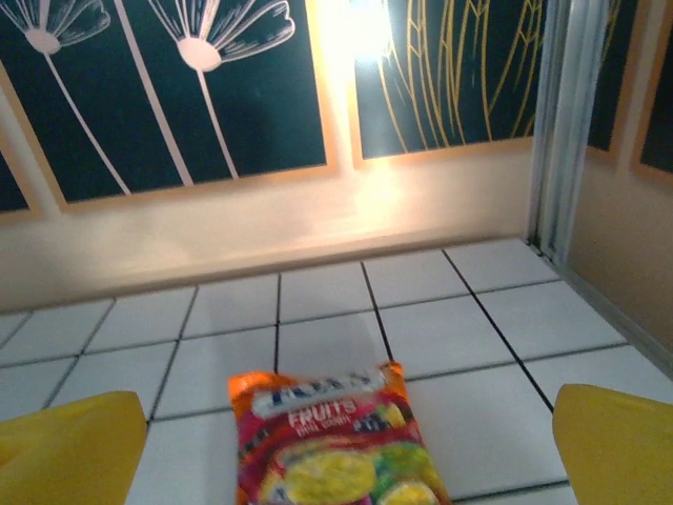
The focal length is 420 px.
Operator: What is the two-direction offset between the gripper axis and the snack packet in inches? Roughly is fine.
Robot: 0 left, 6 down
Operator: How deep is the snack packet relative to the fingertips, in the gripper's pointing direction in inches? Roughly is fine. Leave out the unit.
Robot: 4
